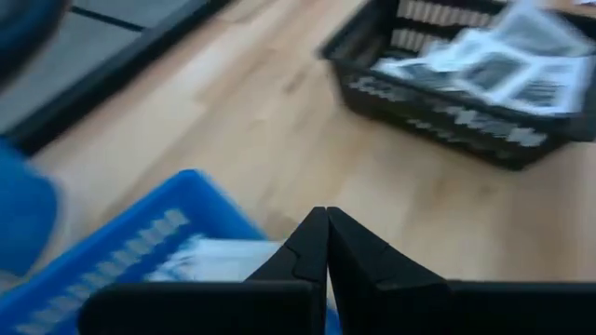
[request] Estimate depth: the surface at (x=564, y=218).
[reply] About 17.2 centimetres.
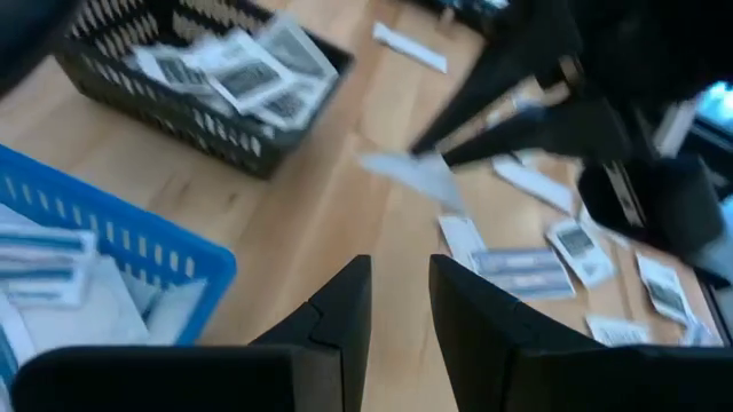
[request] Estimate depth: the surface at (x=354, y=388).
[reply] About 7.2 centimetres.
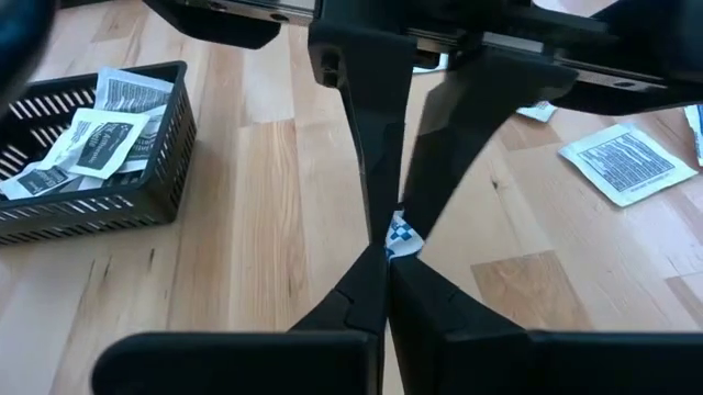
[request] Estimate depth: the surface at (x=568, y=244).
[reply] About 19.2 centimetres.
